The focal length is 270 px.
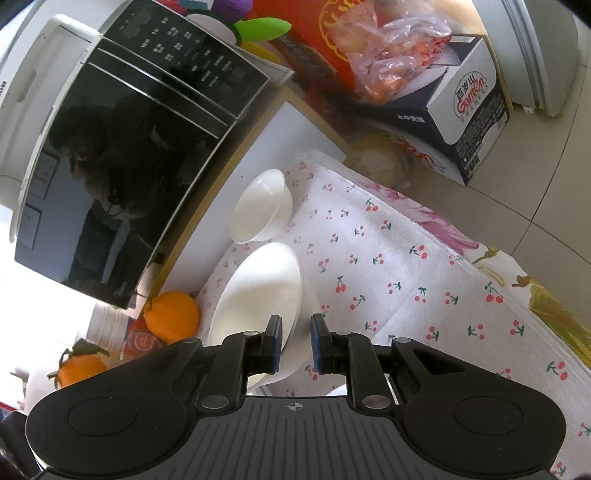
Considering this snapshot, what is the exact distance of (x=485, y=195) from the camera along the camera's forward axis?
1.587ft

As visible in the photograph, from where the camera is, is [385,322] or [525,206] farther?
[525,206]

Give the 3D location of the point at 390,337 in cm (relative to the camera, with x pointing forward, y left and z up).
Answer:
(21.6, -8.0, -6.9)

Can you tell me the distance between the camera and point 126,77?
0.819ft

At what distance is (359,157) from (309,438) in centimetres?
63.8

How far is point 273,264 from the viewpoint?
0.19 meters

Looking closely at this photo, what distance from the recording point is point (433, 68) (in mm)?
387

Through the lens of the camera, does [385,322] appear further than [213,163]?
No

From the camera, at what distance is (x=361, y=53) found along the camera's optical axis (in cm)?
42.6

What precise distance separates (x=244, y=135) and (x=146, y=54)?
8.42 inches

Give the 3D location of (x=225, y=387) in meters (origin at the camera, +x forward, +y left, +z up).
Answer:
(0.061, 0.017, -0.033)

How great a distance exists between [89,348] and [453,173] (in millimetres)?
805

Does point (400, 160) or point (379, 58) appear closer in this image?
point (379, 58)

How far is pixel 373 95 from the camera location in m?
0.45

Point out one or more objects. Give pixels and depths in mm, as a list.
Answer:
- small bowl (262, 207): 418 mm

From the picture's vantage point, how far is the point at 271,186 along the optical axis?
396 millimetres

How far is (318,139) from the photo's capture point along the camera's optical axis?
467 millimetres

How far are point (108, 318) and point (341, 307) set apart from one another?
1.413ft
